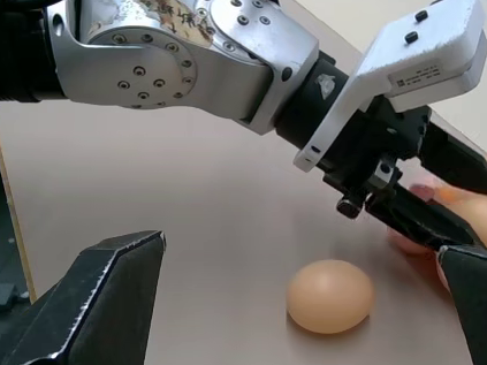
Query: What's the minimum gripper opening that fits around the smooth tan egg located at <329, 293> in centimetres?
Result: 4.5 centimetres
